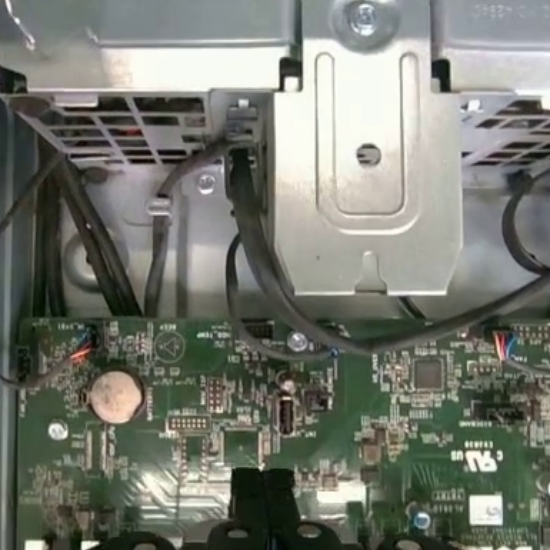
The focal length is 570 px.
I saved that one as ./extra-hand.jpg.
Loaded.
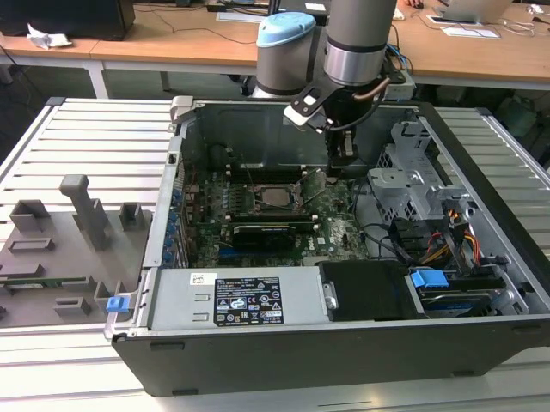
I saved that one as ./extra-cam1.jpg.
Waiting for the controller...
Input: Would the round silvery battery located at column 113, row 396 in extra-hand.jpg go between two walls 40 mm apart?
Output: Yes.
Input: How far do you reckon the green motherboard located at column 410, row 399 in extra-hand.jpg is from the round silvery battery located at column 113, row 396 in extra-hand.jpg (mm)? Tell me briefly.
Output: Roughly 116 mm.
